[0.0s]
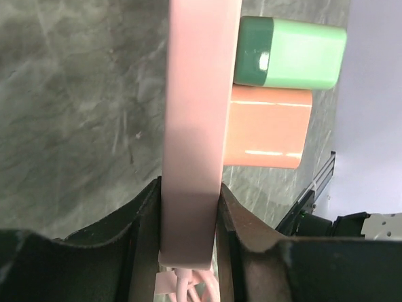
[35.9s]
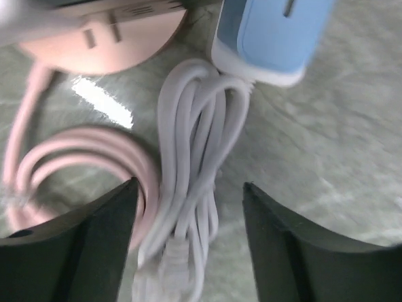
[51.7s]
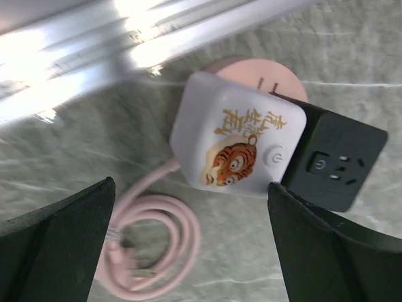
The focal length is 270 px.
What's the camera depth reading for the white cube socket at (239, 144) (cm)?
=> 13.3
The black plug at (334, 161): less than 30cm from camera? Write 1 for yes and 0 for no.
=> 1
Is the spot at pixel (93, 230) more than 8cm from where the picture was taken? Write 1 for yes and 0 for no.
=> 1
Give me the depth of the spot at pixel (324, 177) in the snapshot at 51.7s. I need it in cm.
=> 15.8
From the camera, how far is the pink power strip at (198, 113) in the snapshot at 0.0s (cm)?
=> 10.1
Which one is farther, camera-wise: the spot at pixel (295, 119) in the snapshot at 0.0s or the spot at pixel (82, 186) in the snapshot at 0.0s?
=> spot at pixel (82, 186) in the snapshot at 0.0s
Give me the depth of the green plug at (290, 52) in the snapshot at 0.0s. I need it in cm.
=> 10.6
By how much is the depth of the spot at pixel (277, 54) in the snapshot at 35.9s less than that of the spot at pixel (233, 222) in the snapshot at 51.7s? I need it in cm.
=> 18.4
